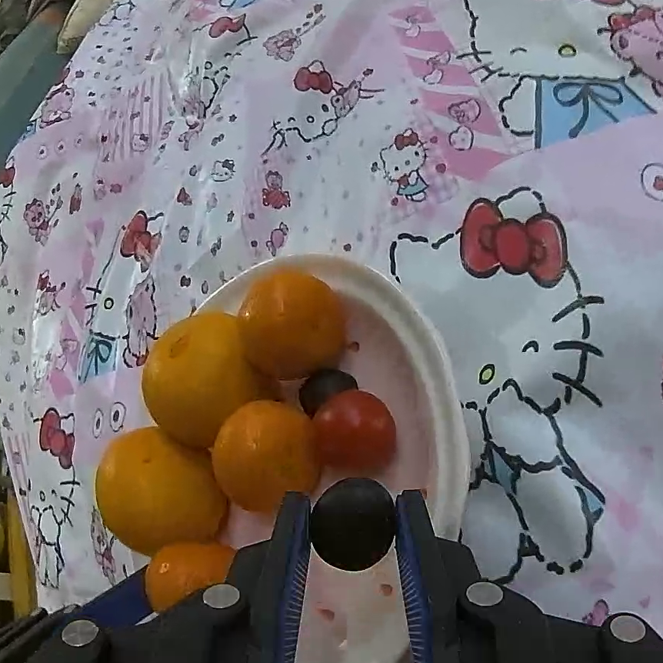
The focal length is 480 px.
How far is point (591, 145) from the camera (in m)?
0.14
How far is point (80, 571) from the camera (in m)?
0.27
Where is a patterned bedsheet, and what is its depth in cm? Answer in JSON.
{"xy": [660, 140], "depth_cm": 12.4}
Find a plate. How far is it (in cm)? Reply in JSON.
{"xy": [352, 633], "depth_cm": 15.9}
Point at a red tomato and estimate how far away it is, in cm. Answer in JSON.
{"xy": [356, 431], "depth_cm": 16.3}
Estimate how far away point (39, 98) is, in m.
0.46
